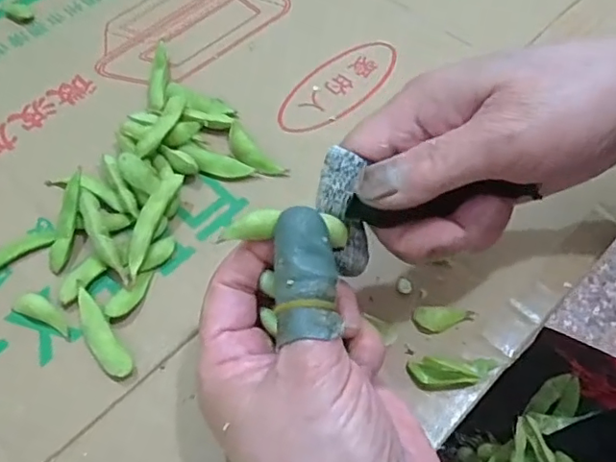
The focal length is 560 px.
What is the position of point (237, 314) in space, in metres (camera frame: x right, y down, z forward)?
(-0.027, 0.032, 0.217)

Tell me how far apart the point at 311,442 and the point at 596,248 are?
0.665ft

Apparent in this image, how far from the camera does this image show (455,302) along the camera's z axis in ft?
0.911

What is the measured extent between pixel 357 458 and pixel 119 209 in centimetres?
19.6

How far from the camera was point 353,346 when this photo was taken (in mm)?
222

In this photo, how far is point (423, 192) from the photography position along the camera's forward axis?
203 mm

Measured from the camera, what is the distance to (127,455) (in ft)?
0.815

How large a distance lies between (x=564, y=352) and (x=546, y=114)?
330 mm

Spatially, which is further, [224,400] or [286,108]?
[286,108]

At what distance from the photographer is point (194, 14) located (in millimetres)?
401

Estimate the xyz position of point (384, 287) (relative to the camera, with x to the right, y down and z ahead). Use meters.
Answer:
(0.038, 0.028, 0.282)

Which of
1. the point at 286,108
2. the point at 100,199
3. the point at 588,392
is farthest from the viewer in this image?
the point at 588,392

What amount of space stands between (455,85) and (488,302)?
11.8cm

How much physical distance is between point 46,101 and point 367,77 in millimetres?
205

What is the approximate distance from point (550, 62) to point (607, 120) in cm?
2.8

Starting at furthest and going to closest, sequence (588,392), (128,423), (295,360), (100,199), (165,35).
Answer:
(588,392) → (165,35) → (100,199) → (128,423) → (295,360)

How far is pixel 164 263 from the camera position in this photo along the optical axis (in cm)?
29.4

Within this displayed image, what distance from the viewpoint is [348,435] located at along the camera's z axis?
175mm

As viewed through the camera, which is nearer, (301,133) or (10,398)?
(10,398)

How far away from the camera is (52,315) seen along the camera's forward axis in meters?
0.276

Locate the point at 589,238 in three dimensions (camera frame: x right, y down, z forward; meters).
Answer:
(0.149, 0.004, 0.298)

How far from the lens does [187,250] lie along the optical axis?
0.299 meters
